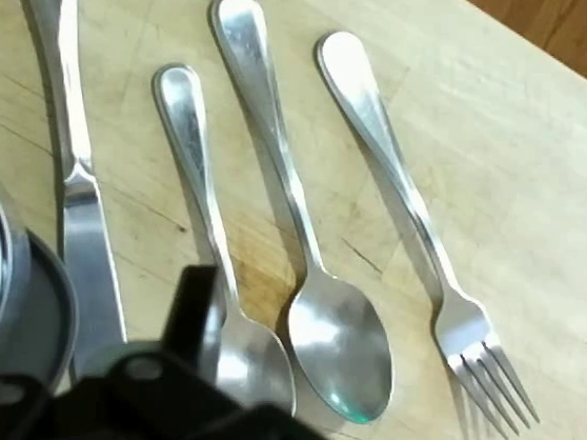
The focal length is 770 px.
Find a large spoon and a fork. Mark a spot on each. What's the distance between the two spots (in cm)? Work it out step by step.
Large spoon: pixel (336, 330), depth ~ 33.1 cm
Fork: pixel (480, 366), depth ~ 35.3 cm
Offset across the image ~ 7.1 cm
Depth offset = 35.3 - 33.1 = 2.2 cm
Straight-line distance = sqrt(offset across the image**2 + depth offset**2) = sqrt(7.1**2 + 2.2**2) = 7.4 cm
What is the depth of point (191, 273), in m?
0.149
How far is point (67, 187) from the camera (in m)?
0.315
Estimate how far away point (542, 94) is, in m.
0.371
